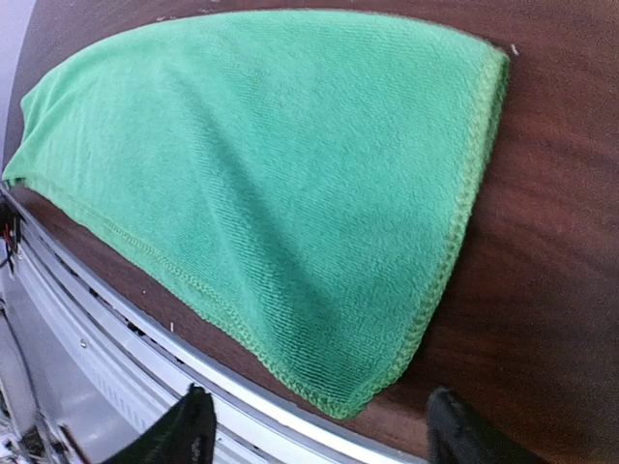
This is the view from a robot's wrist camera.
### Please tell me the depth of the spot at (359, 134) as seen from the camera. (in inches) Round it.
4 in

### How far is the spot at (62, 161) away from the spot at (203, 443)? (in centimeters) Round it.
29 cm

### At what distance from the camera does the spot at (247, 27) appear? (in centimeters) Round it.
13 cm

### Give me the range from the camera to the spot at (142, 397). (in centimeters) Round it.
21 cm

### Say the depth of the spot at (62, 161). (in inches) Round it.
10 in

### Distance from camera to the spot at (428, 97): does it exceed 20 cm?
Nope

